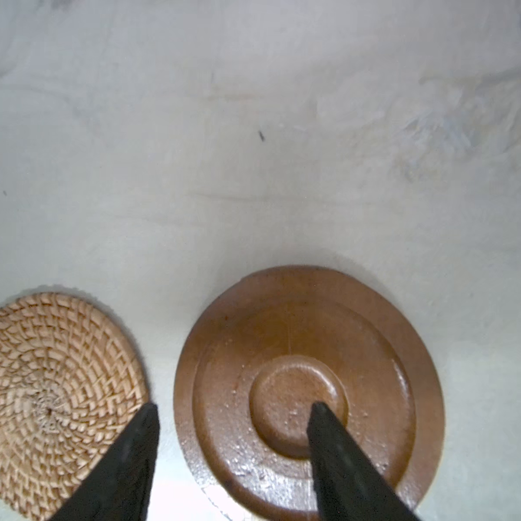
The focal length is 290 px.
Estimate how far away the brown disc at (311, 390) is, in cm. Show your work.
Real size ~ 10.8 cm
Endpoints: (174, 407), (436, 376)
Size in the image = sqrt((436 - 174)**2 + (407 - 376)**2) = 264 px
Depth = focal length * real size / size in the image = 290 * 10.8 / 264 = 11.9 cm
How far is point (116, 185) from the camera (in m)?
0.15
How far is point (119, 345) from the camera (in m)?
0.14
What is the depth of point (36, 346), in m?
0.15
